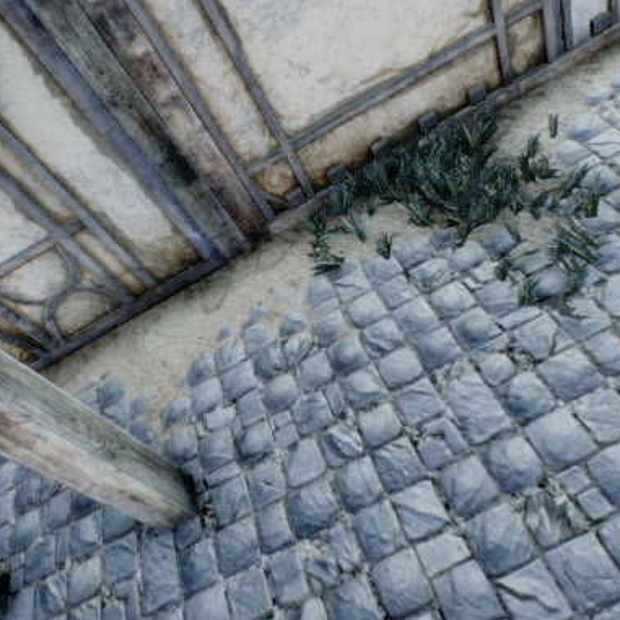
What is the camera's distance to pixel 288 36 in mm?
3241

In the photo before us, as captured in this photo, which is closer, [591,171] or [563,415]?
[563,415]

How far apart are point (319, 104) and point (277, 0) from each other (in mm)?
802

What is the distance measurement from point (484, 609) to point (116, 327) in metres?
3.30

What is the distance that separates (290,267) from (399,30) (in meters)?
1.89

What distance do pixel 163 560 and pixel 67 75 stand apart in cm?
291

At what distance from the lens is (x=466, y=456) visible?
2845mm

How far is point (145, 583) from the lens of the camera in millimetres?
3122

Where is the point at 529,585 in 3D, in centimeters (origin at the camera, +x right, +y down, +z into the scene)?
(93, 115, 247)

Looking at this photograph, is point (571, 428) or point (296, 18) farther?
point (296, 18)

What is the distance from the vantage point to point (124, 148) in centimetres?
334

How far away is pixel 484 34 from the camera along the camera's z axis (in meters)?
3.67

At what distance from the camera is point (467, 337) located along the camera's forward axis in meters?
3.19

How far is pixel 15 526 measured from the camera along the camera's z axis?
370 cm

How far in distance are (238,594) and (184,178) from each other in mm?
2600

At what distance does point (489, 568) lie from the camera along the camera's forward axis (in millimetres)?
2559

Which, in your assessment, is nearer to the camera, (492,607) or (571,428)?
(492,607)

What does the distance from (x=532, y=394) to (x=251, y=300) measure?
2.05 metres

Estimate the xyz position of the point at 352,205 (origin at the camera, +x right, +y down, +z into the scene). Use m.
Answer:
(0.33, -0.86, 4.15)

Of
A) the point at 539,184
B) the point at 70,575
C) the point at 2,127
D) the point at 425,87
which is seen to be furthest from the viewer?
the point at 425,87

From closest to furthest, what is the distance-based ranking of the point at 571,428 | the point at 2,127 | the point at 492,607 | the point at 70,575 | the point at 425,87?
the point at 492,607 < the point at 571,428 < the point at 2,127 < the point at 70,575 < the point at 425,87

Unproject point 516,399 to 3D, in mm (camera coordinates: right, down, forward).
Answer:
(1074, 445, 2903)

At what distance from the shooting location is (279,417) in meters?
3.38
